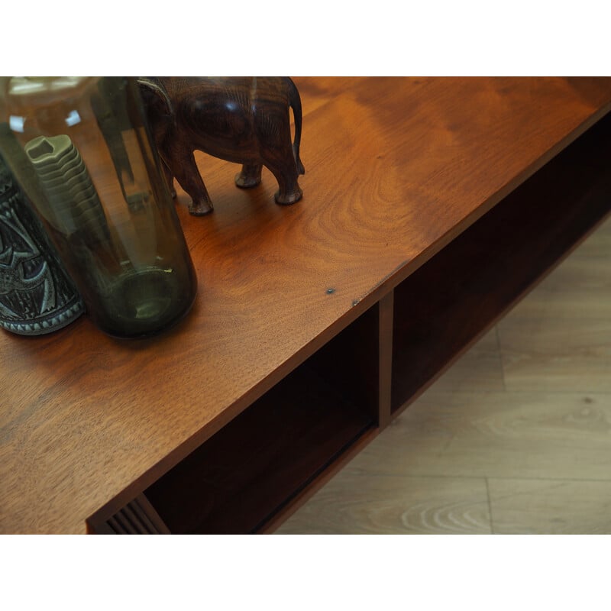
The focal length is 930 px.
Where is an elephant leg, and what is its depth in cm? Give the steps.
Location: (192, 182)
Opposite edges: (179, 154), (205, 214)
Apparent size = √((205 − 179)² + (214 − 154)²) = 65 px
Physical size ≈ 6.7 cm
Depth = focal length × physical size / apparent size = 930 × 6.7 / 65 = 95.9 cm
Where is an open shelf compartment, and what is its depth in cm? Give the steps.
Location: (268, 450)
Opposite edges: (169, 530), (376, 335)
Apparent size = √((376 − 169)² + (530 − 335)²) = 284 px
Physical size ≈ 32.1 cm
Depth = focal length × physical size / apparent size = 930 × 32.1 / 284 = 105.1 cm
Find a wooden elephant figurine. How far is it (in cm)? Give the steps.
Location: (225, 130)
Opposite edges: (146, 110), (299, 147)
Apparent size = √((299 − 146)² + (147 − 110)²) = 157 px
Physical size ≈ 15.4 cm
Depth = focal length × physical size / apparent size = 930 × 15.4 / 157 = 91.2 cm
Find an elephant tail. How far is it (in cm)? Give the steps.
Location: (297, 122)
Opposite edges: (290, 79), (300, 173)
Apparent size = √((300 − 290)² + (173 − 79)²) = 95 px
Physical size ≈ 9.6 cm
Depth = focal length × physical size / apparent size = 930 × 9.6 / 95 = 94.0 cm
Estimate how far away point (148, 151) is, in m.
0.80
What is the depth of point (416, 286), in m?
1.21
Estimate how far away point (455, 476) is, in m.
1.19
